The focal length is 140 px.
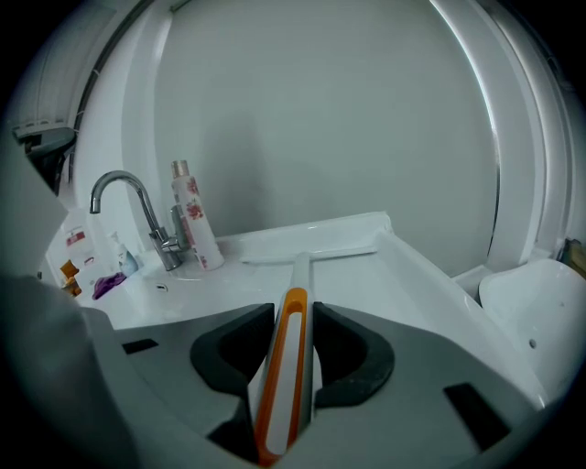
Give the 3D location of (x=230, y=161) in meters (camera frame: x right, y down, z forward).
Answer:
(-0.238, -0.274, 0.462)

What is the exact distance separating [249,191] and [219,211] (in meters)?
0.169

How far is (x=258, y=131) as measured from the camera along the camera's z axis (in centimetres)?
41.0

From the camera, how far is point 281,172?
1.505 ft

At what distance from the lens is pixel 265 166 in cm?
45.6

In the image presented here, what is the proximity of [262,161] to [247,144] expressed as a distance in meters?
0.086

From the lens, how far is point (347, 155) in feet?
1.340

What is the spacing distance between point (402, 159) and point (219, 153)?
0.678 m

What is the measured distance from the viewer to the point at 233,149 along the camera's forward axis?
443mm

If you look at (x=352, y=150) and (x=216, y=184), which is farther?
(x=216, y=184)

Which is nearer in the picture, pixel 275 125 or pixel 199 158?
pixel 275 125

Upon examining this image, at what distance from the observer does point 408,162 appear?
0.379 meters

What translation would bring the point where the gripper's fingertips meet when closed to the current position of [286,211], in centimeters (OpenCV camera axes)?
(-2.0, -13.9, 40.5)

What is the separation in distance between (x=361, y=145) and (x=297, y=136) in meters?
0.216

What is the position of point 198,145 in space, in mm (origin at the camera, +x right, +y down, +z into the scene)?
(-389, -365, 444)

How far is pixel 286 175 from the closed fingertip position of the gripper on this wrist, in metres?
0.439

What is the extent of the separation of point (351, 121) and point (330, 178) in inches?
8.23

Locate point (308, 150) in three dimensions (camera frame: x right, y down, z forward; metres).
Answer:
(0.050, -0.279, 0.420)

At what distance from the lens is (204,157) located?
463mm

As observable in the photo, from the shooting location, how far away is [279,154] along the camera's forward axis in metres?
0.435

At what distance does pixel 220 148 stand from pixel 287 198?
1.074 feet

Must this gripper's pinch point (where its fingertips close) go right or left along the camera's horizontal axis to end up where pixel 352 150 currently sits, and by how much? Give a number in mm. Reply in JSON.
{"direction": "right", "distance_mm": 206}

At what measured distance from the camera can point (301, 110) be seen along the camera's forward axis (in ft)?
1.206

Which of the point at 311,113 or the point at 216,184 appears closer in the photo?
the point at 311,113
